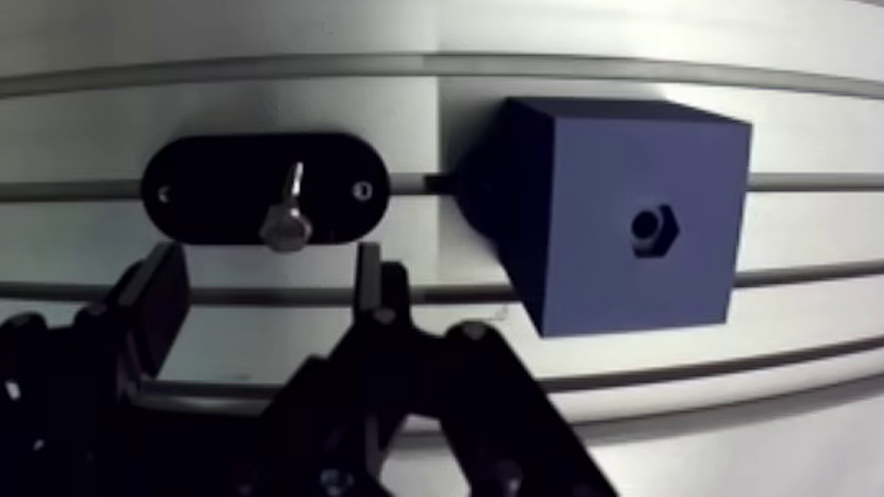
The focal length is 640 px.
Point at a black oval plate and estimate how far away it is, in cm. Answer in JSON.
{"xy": [213, 177], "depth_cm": 24.9}
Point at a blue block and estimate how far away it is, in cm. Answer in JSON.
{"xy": [602, 180], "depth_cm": 19.4}
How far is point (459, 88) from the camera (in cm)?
25.5
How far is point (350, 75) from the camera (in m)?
0.257
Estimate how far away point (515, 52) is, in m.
0.251
